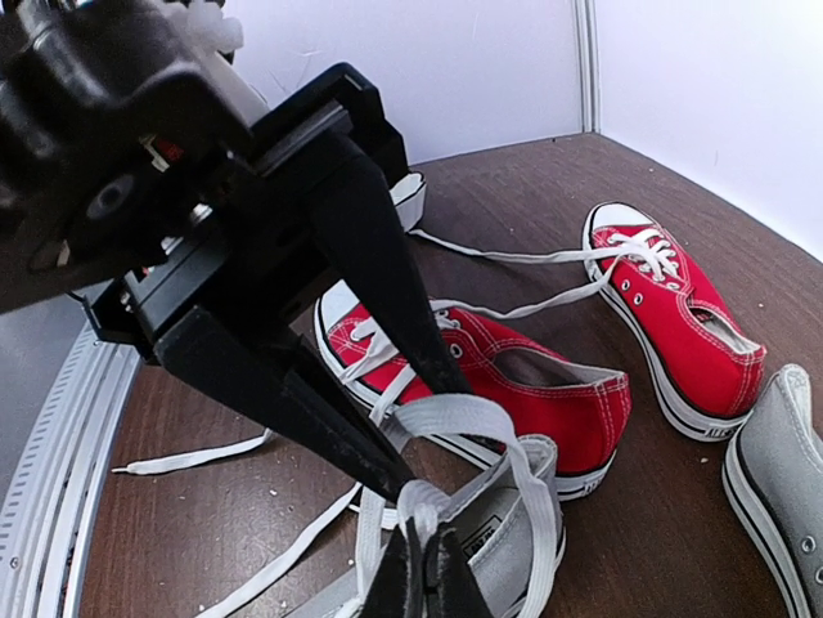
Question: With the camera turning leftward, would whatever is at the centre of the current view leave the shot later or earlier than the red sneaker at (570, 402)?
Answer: later

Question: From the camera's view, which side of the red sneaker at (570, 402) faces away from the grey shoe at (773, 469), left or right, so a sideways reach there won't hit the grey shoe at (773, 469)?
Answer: left

